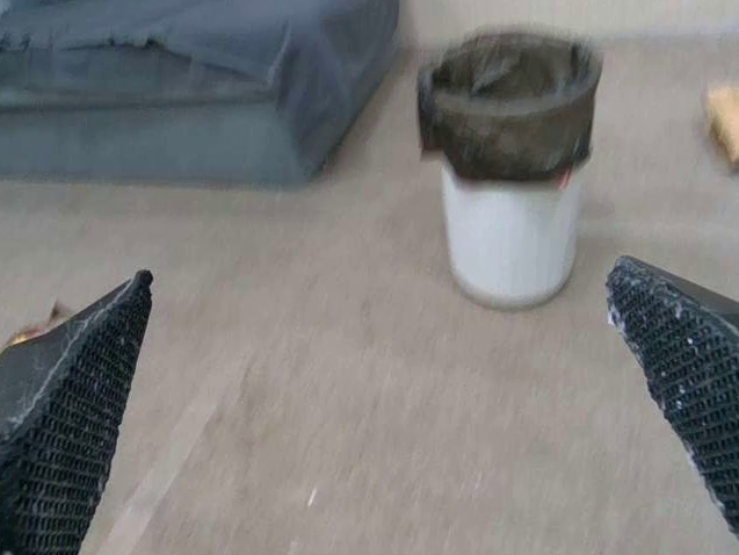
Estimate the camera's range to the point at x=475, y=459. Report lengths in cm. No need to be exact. 69 cm
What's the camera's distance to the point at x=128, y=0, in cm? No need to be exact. 143 cm
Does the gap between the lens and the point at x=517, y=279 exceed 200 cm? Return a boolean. False
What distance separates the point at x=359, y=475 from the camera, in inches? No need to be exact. 28 in
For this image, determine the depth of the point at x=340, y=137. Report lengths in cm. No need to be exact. 134 cm
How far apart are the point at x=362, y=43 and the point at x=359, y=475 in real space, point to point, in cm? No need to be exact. 91 cm
